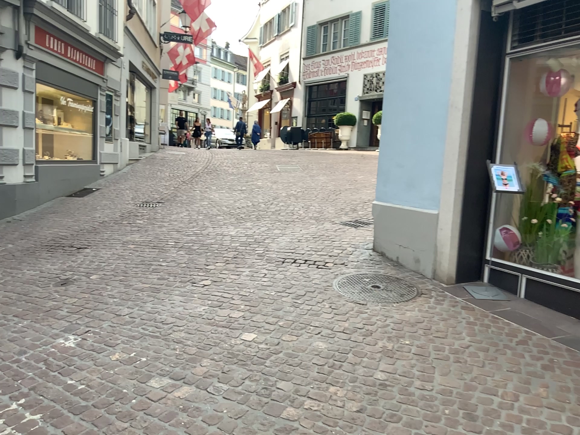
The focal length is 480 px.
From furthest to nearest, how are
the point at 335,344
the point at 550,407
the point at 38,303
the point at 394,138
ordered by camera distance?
the point at 394,138, the point at 38,303, the point at 335,344, the point at 550,407

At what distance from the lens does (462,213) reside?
14.2 ft

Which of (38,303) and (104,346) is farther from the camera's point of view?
(38,303)

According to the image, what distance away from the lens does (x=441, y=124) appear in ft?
14.5

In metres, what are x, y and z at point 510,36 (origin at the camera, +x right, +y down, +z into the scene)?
(1.91, -1.54, 4.07)

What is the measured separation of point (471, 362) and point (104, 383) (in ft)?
6.90

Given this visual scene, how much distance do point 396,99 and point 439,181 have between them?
991 mm

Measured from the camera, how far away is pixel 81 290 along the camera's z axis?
164 inches

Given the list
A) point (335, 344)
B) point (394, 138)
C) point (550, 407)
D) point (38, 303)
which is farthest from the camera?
point (394, 138)

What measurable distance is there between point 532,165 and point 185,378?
366 centimetres

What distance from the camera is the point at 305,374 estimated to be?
8.81ft

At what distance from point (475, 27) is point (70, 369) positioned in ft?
13.4

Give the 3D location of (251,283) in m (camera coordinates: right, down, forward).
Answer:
(-0.30, 0.58, 4.21)

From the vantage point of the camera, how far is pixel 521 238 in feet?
14.1

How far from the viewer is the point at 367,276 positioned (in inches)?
175

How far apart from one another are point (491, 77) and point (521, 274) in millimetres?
1712

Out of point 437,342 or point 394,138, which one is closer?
point 437,342

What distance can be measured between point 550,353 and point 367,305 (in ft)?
4.14

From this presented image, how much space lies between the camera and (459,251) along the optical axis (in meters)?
4.39

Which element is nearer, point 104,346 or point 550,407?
point 550,407

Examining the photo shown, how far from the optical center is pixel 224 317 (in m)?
3.48

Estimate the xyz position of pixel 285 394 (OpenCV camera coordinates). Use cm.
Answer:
(0, 91, 248)

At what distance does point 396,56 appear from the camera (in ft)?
15.8
